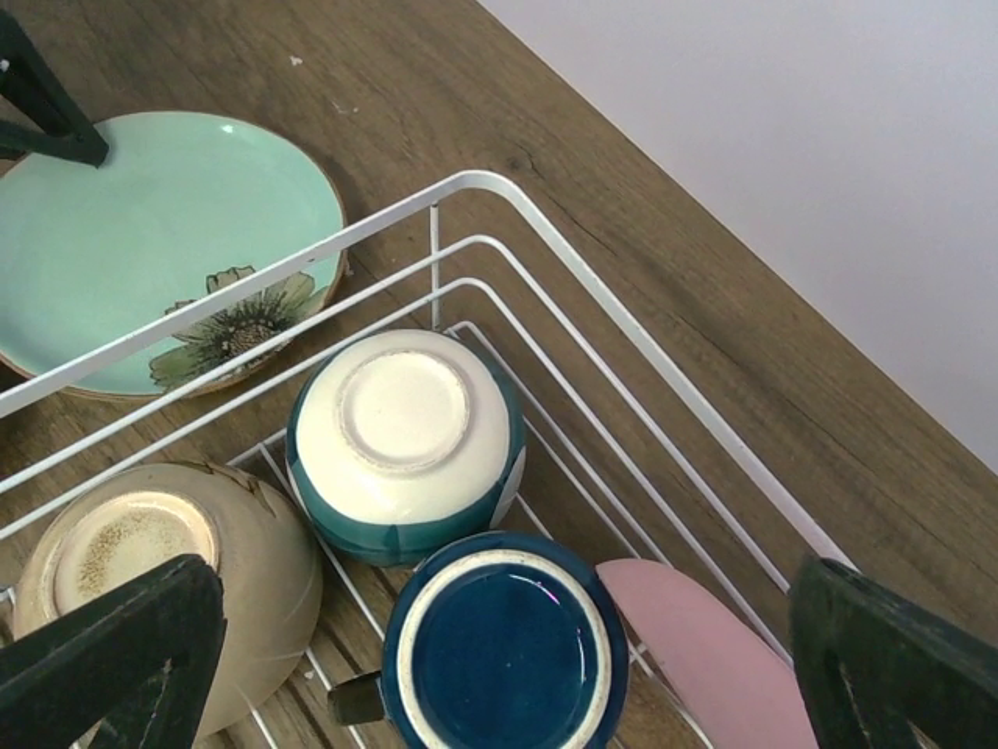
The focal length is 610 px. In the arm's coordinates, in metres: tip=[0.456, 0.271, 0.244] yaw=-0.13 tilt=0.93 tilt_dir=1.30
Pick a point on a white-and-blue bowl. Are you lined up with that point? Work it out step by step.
White-and-blue bowl: at (406, 445)
Going straight down, the gripper lands at: (440, 643)
Offset right in the image ≈ -0.016 m
Offset up in the image ≈ 0.077 m
Image right, in the arm's axes = (cos(yaw), sin(yaw)) = (cos(-0.13), sin(-0.13)) = (0.992, -0.130)
Image up, in the arm's axes = (-sin(yaw), cos(yaw)) = (0.130, 0.992)
Move = offset right * image right + offset up * image up = -0.016 * (0.992, -0.130) + 0.077 * (0.130, 0.992) = (-0.006, 0.078) m
Goal = tip + move = (0.456, 0.271) + (-0.006, 0.078) = (0.450, 0.349) m
Length of the move = sqrt((-0.006)^2 + 0.078^2) = 0.078 m
Lined up (within 0.02 m)? 0.078 >= 0.02, so no
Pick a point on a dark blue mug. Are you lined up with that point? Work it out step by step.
Dark blue mug: at (502, 648)
Going straight down, the gripper lands at: (440, 643)
Offset right in the image ≈ 0.020 m
Offset up in the image ≈ -0.001 m
Image right, in the arm's axes = (cos(yaw), sin(yaw)) = (cos(-0.13), sin(-0.13)) = (0.992, -0.130)
Image up, in the arm's axes = (-sin(yaw), cos(yaw)) = (0.130, 0.992)
Move = offset right * image right + offset up * image up = 0.020 * (0.992, -0.130) + (-0.001) * (0.130, 0.992) = (0.020, -0.004) m
Goal = tip + move = (0.456, 0.271) + (0.020, -0.004) = (0.476, 0.267) m
Length of the move = sqrt(0.020^2 + (-0.004)^2) = 0.02040 m
Lined up (within 0.02 m)? 0.02040 >= 0.02, so no
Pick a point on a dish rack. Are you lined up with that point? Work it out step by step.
Dish rack: at (468, 177)
Going straight down, the gripper lands at: (440, 643)
Offset right in the image ≈ 0.003 m
Offset up in the image ≈ 0.189 m
Image right, in the arm's axes = (cos(yaw), sin(yaw)) = (cos(-0.13), sin(-0.13)) = (0.992, -0.130)
Image up, in the arm's axes = (-sin(yaw), cos(yaw)) = (0.130, 0.992)
Move = offset right * image right + offset up * image up = 0.003 * (0.992, -0.130) + 0.189 * (0.130, 0.992) = (0.028, 0.187) m
Goal = tip + move = (0.456, 0.271) + (0.028, 0.187) = (0.484, 0.458) m
Length of the move = sqrt(0.028^2 + 0.187^2) = 0.189 m
Lined up (within 0.02 m)? 0.189 >= 0.02, so no
